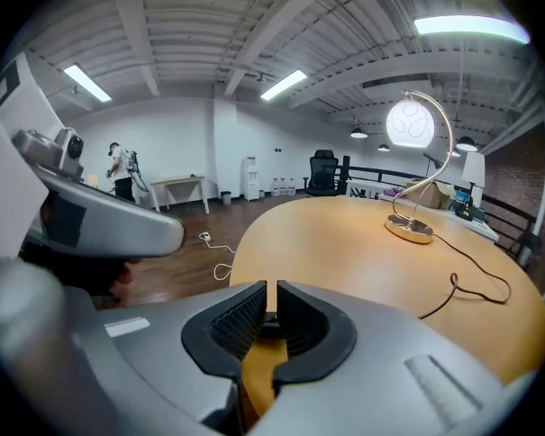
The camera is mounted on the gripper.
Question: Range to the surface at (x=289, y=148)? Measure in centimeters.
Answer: 389.8 cm.

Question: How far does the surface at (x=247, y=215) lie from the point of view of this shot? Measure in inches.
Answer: 98.7 in.

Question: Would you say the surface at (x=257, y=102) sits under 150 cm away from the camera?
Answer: No.

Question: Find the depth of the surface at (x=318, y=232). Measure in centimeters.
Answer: 32.6 cm.

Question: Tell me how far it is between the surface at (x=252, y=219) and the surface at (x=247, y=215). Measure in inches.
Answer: 8.9 in.

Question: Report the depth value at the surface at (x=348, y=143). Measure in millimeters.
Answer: 5041 mm.

